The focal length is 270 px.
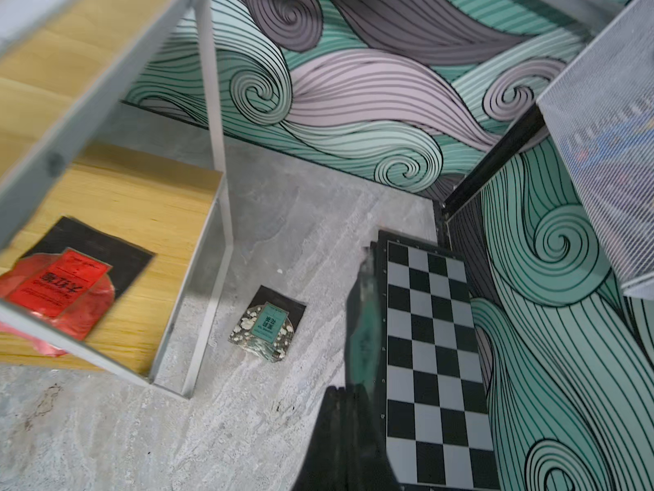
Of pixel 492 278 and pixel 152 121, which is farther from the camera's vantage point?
pixel 152 121

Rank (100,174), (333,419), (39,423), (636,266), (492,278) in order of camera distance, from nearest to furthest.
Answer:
(333,419)
(636,266)
(100,174)
(39,423)
(492,278)

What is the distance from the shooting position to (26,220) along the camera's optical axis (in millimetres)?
87

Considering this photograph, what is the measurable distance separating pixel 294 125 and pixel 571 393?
609 mm

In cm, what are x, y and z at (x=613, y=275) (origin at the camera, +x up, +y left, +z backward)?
(-3.3, -34.4, -31.2)

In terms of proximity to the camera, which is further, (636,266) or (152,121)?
(152,121)

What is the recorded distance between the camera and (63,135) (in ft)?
0.308

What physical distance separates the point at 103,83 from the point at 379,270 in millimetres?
416

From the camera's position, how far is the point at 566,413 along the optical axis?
0.335 meters

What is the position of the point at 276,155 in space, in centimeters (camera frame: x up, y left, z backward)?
(17.6, 10.3, -58.1)

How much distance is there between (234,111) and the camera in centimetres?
56.9

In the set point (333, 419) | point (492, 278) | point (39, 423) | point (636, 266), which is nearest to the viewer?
point (333, 419)

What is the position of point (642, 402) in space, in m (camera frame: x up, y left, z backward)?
(-0.152, -0.328, -0.269)

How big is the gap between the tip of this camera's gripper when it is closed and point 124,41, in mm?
162

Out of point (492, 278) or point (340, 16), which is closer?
point (340, 16)

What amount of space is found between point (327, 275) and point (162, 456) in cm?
29.9

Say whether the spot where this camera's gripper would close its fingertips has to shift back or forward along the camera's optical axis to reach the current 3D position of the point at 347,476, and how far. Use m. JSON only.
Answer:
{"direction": "back", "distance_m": 0.033}

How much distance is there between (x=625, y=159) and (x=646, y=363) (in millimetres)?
201

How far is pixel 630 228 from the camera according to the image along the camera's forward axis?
0.228 m

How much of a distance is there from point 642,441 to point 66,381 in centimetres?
61.7

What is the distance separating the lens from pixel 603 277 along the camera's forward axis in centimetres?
32.3

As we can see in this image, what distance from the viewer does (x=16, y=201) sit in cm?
8.3

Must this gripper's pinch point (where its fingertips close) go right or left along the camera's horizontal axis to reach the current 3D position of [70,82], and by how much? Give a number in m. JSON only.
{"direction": "left", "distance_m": 0.098}

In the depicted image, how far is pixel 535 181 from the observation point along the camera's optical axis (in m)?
0.440

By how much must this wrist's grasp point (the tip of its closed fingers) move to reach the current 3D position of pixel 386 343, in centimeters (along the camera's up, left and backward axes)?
(-8.7, -8.6, -31.4)

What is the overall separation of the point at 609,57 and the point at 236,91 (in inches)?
21.57

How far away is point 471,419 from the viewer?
0.394 metres
